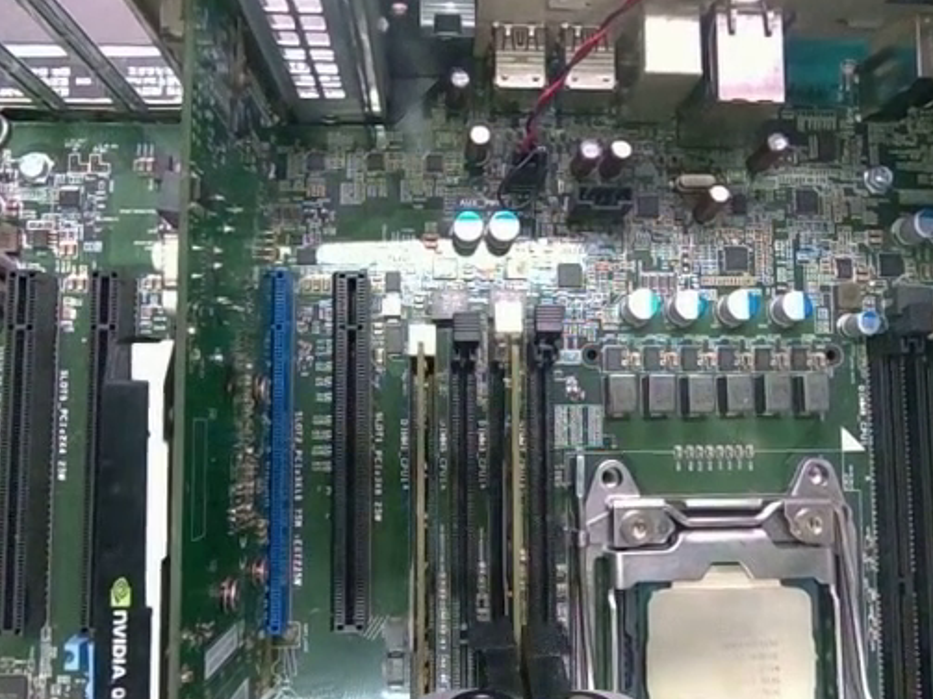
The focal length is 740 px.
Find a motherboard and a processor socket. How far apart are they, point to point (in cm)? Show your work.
Motherboard: pixel (696, 217), depth: about 19.8 cm
Processor socket: pixel (735, 633), depth: about 18.4 cm
Gap across the image: about 10.8 cm
Depth gap = 19.8 - 18.4 = 1.4 cm
Straight-line distance = sqrt(gap across the image^2 + depth gap^2) = sqrt(10.8^2 + 1.4^2) = 10.9 cm
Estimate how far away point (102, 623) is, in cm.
11.8
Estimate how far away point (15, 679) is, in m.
0.18
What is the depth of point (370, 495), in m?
0.19
